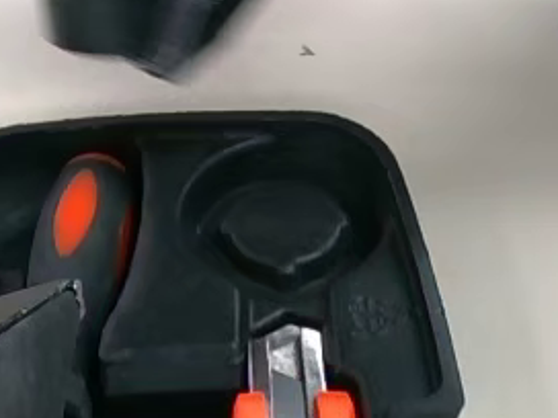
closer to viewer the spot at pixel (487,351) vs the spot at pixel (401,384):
spot at pixel (401,384)
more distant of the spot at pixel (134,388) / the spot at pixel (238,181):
spot at pixel (238,181)
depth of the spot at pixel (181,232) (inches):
8.7
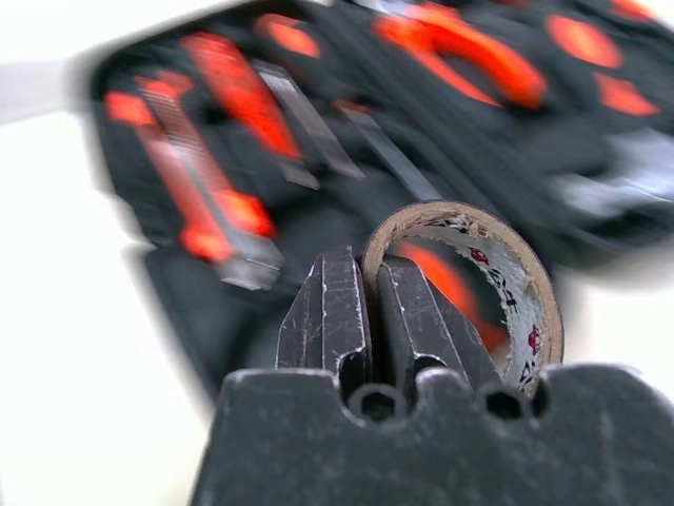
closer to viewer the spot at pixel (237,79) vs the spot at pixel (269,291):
spot at pixel (269,291)
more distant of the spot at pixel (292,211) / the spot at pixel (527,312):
spot at pixel (292,211)
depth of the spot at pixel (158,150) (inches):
7.7
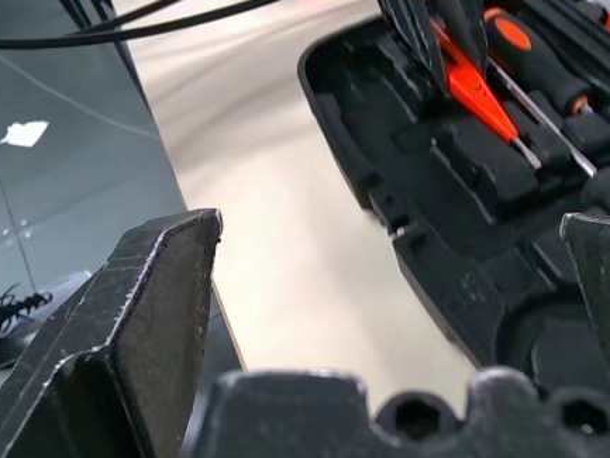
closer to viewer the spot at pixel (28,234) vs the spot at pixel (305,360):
spot at pixel (305,360)
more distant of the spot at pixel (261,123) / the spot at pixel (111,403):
spot at pixel (261,123)
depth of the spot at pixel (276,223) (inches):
10.7
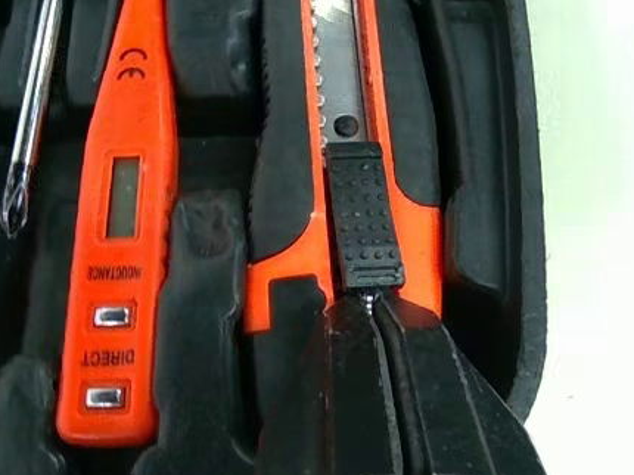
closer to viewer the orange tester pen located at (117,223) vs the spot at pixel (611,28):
orange tester pen located at (117,223)
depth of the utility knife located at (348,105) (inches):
4.6
